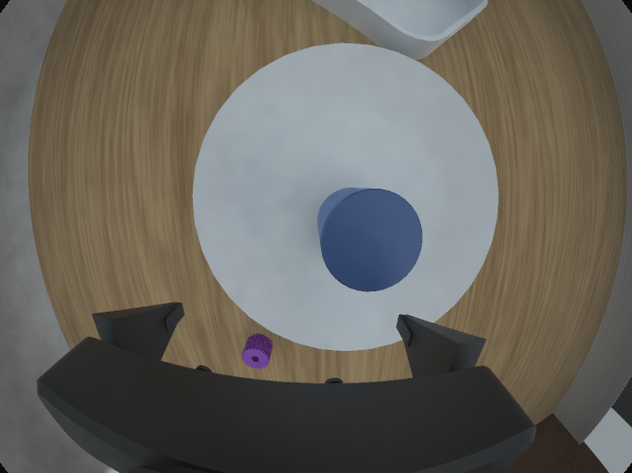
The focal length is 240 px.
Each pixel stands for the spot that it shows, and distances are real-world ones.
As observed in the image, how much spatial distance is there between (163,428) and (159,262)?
0.19m

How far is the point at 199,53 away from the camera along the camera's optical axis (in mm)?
144

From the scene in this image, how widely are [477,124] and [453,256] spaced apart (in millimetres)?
107

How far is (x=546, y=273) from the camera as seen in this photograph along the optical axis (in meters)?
0.19

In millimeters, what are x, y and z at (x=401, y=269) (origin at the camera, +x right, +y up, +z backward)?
(40, -16, -108)

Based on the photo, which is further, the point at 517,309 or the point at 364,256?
the point at 517,309

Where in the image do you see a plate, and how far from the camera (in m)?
[326,148], 0.160 m

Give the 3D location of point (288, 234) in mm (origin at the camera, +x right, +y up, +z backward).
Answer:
(-20, 1, -172)

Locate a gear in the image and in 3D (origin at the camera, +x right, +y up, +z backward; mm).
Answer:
(258, 349), at (-45, -89, -173)

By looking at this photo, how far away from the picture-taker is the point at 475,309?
0.639 ft

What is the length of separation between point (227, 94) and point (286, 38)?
0.07 meters

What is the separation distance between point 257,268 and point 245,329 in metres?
0.06

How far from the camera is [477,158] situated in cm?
15.2

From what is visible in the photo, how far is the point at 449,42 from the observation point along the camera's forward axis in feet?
0.47

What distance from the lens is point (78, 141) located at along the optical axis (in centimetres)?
15.2

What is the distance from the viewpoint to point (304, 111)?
152mm

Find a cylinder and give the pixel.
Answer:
(369, 237)

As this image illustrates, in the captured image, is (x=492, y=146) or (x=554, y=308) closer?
(x=492, y=146)

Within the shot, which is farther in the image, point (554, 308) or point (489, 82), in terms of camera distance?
point (554, 308)

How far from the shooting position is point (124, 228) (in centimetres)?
17.2
